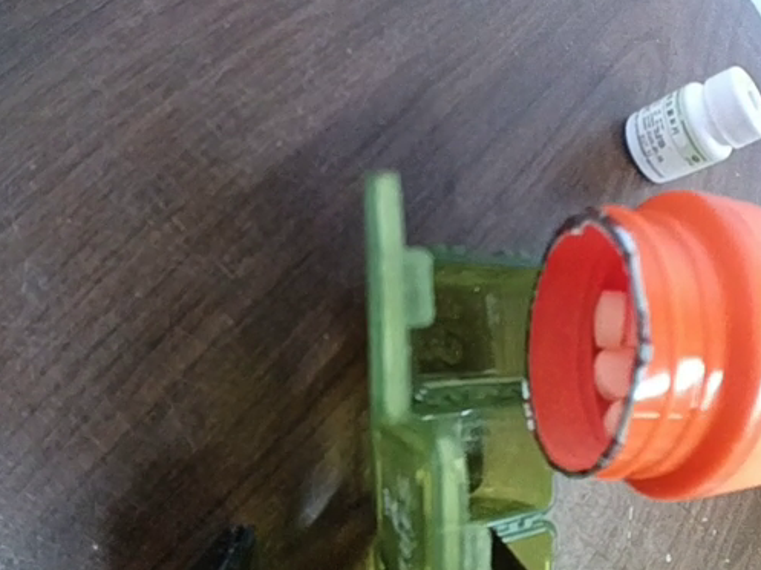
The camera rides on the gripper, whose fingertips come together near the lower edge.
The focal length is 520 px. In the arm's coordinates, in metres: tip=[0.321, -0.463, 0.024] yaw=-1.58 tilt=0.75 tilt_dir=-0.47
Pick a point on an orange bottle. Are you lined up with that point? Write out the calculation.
Orange bottle: pixel (723, 278)
Spot straight below the gripper: (359, 553)
Offset right in the picture ≈ 0.030 m
Offset up in the picture ≈ 0.044 m
Picture right, in the arm's axes = (cos(yaw), sin(yaw)) = (cos(-1.58), sin(-1.58)) = (-0.009, -1.000)
Picture up, in the arm's axes = (-sin(yaw), cos(yaw)) = (1.000, -0.009)
Move = offset right * picture right + offset up * picture up = 0.030 * (-0.009, -1.000) + 0.044 * (1.000, -0.009) = (0.044, -0.030) m
New position = tip + move = (0.321, -0.463) + (0.044, -0.030) = (0.365, -0.493) m
Distance to move = sqrt(0.044^2 + (-0.030)^2) = 0.053 m
Lined up (within 0.02 m)? 0.053 >= 0.02, so no
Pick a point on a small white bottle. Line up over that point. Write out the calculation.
Small white bottle: pixel (688, 131)
Spot straight below the gripper: (359, 553)
Offset right in the picture ≈ 0.112 m
Offset up in the picture ≈ 0.114 m
Picture right, in the arm's axes = (cos(yaw), sin(yaw)) = (cos(-1.58), sin(-1.58)) = (-0.009, -1.000)
Picture up, in the arm's axes = (-sin(yaw), cos(yaw)) = (1.000, -0.009)
Move = offset right * picture right + offset up * picture up = 0.112 * (-0.009, -1.000) + 0.114 * (1.000, -0.009) = (0.113, -0.113) m
New position = tip + move = (0.321, -0.463) + (0.113, -0.113) = (0.434, -0.576) m
Distance to move = sqrt(0.113^2 + (-0.113)^2) = 0.160 m
Lined up already (within 0.02 m)? 0.160 >= 0.02, so no
